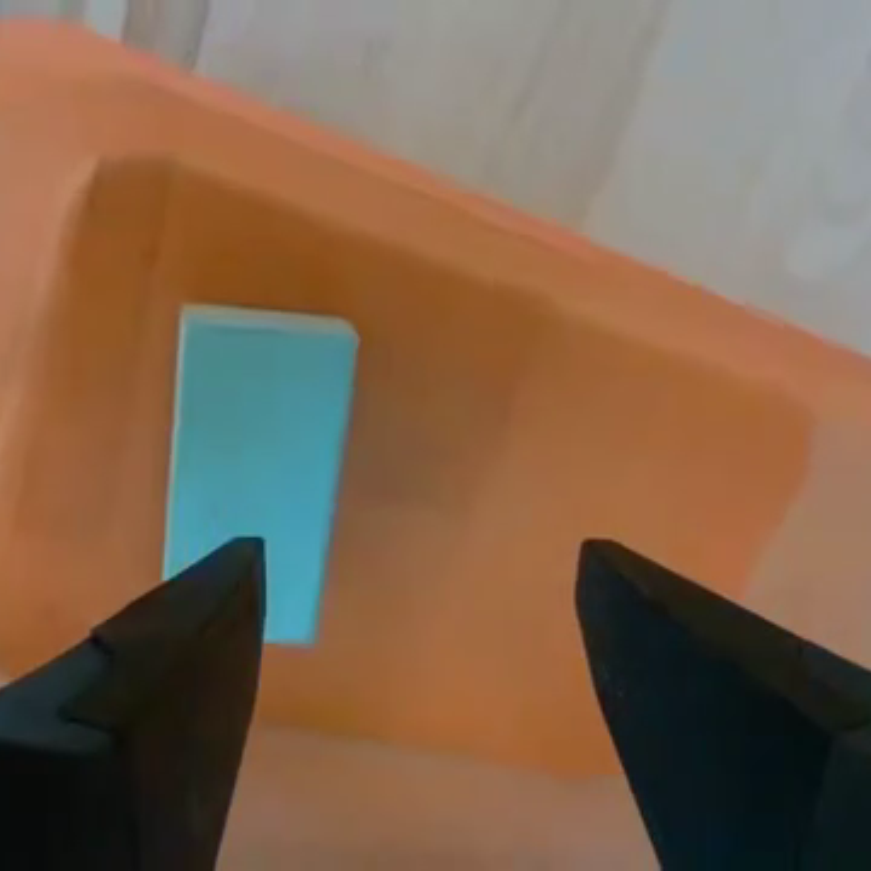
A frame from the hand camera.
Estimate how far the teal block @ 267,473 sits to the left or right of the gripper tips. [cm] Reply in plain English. The left-right offset of the teal block @ 267,473 with respect to the end effector is 2.7 cm to the left.
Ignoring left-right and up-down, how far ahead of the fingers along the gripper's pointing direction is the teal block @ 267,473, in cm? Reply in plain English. Measured along the approach axis, the fingertips are short of the teal block @ 267,473 by 3.1 cm.
